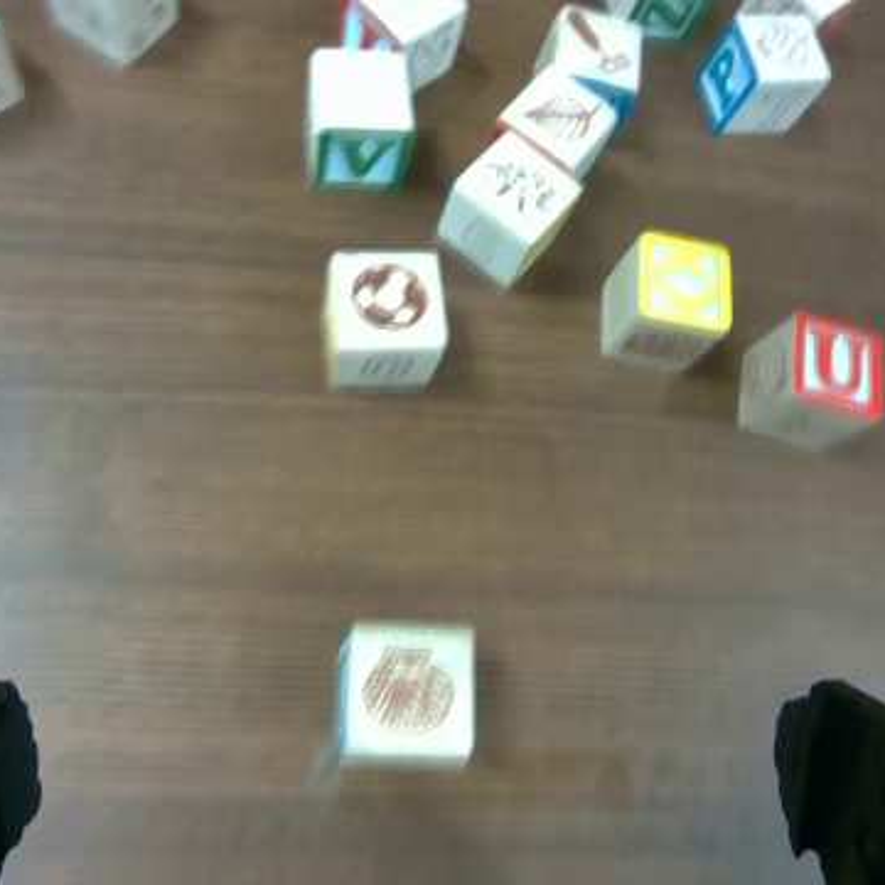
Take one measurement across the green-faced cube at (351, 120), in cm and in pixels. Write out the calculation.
True span ≈ 3.1 cm
Opposite edges: (308, 120), (411, 120)
Span in the image = 411 - 308 = 103 px
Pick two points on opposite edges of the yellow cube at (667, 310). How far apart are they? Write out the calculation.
True span ≈ 4.3 cm
Opposite edges: (667, 234), (667, 369)
Span in the image = 369 - 234 = 135 px
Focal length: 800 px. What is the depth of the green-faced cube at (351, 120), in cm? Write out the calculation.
Depth = focal length × true span / span in the image = 800 × 3.1 / 103 = 24.1 cm
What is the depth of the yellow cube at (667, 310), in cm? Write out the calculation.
Depth = focal length × true span / span in the image = 800 × 4.3 / 135 = 25.5 cm
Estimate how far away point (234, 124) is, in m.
0.267
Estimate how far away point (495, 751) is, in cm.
21.5
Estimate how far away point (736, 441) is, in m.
0.260
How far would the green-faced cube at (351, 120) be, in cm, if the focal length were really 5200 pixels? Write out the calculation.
Depth = focal length × true span / span in the image = 5200 × 3.1 / 103 = 156.5 cm
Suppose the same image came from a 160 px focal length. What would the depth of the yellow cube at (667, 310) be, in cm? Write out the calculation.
Depth = focal length × true span / span in the image = 160 × 4.3 / 135 = 5.1 cm
